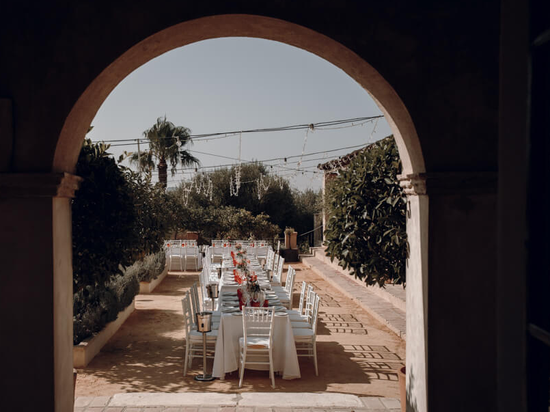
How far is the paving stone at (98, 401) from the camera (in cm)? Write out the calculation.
Endpoints: (90, 401), (109, 401)
Physical size ≈ 21.3 cm
Size in pixels = 109 - 90 = 19 px
Focal length ≈ 470 px
Depth = focal length · physical size / size in pixels = 470 · 21.3 / 19 = 526.9 cm
